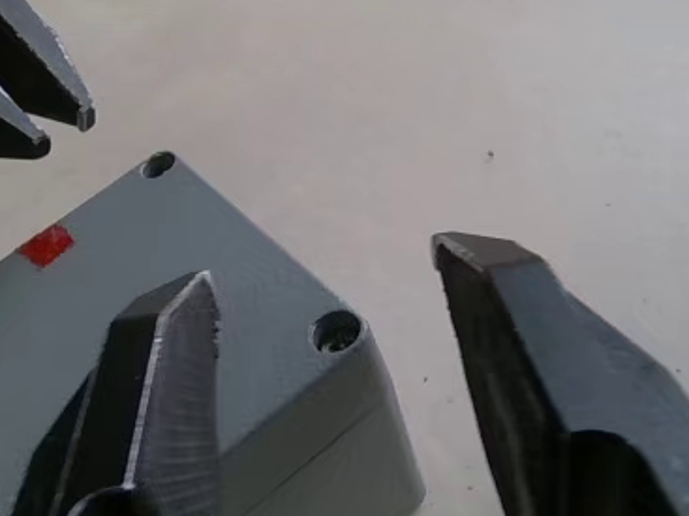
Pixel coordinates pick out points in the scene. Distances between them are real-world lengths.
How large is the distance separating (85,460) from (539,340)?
0.044 meters

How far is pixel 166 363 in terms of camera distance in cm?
7.7

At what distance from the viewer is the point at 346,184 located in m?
0.227

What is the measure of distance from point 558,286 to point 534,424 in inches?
0.64

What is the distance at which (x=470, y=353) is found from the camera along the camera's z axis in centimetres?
8.8

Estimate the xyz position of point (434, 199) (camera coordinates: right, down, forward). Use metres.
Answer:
(0.026, -0.017, 0.215)

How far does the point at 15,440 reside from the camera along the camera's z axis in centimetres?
11.6

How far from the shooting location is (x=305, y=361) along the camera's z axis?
0.113 meters

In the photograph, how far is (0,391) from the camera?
12.3cm

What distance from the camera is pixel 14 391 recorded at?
123 millimetres

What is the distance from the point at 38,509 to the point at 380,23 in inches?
9.61

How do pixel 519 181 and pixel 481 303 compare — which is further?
pixel 519 181

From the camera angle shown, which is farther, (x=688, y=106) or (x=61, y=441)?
(x=688, y=106)

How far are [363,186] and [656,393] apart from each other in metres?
0.162

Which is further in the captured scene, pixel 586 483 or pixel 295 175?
pixel 295 175

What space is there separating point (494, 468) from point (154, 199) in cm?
8.8

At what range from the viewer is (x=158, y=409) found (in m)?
0.072

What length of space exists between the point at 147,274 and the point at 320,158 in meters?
0.114

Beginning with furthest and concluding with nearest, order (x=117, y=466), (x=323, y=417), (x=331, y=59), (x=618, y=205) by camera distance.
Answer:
(x=331, y=59) > (x=618, y=205) > (x=323, y=417) > (x=117, y=466)

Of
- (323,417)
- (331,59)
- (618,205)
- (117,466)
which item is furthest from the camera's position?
(331,59)

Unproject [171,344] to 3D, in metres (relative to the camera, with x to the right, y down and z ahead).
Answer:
(-0.019, 0.010, 0.080)

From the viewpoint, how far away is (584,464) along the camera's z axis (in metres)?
0.067

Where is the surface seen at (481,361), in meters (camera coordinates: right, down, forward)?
(0.015, 0.011, 0.084)
